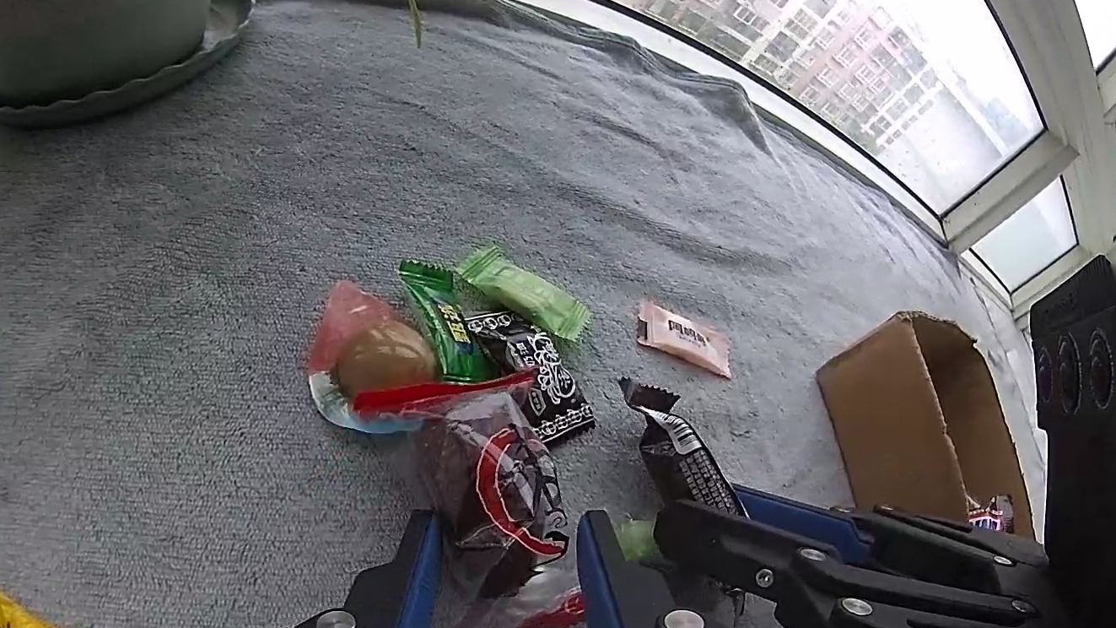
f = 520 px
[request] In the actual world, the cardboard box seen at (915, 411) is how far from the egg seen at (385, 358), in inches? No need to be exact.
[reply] 9in.
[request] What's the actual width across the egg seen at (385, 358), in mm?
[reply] 18mm.
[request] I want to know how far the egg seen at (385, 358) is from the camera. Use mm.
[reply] 138mm.
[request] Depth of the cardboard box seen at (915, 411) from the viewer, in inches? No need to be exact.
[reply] 7in.
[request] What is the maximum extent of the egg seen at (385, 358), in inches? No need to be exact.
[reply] 1in.
